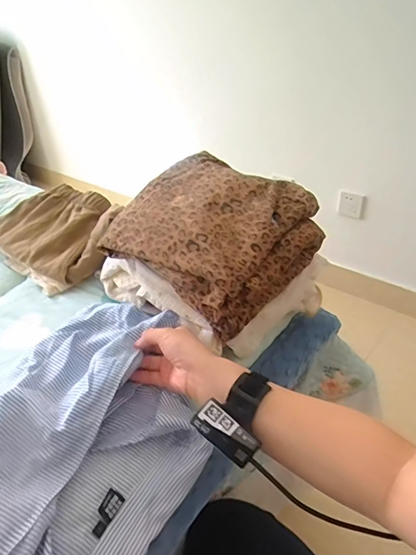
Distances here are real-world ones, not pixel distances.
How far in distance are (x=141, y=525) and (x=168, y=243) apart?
34.5cm

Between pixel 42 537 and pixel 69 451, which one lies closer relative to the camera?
pixel 42 537

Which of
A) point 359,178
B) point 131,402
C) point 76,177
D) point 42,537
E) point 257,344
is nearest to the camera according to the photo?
point 42,537

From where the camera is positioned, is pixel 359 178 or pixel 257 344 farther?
pixel 359 178

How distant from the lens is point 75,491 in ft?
1.453

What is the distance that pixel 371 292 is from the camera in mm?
1520

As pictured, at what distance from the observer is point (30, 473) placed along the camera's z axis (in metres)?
0.435

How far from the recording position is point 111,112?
77.09 inches

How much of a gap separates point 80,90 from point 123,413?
6.085ft

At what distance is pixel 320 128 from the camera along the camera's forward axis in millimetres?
1307

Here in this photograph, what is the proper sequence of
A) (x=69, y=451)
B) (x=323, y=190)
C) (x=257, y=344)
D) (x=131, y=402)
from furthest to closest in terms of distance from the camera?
(x=323, y=190), (x=257, y=344), (x=131, y=402), (x=69, y=451)

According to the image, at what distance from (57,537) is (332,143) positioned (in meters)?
1.256

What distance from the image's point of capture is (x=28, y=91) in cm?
213.2

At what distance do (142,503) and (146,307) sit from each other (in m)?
0.299

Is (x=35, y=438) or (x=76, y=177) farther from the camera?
(x=76, y=177)

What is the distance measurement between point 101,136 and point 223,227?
172.3 cm

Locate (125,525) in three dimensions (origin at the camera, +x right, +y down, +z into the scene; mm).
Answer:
(-87, 262, 438)

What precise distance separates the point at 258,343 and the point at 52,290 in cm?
37.9

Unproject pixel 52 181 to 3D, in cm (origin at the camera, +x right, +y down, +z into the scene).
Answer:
(-90.3, -55.4, 239.2)

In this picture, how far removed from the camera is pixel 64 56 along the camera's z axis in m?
1.919

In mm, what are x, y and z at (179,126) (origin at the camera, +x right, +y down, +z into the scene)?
(-125, -657, 1801)

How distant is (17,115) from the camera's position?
2154 millimetres

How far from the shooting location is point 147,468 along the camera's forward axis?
1.577 feet
